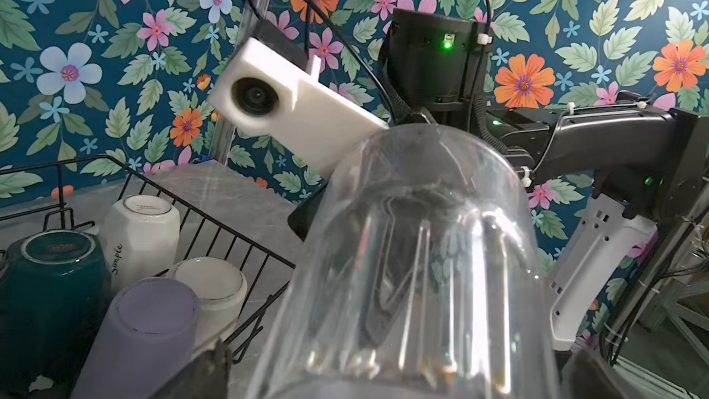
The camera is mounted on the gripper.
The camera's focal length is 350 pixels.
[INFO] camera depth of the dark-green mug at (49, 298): 29 cm.
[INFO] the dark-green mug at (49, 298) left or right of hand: Left.
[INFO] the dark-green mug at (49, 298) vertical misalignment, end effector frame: Down: 13 cm.
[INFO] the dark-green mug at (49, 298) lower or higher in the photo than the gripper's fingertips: Higher.
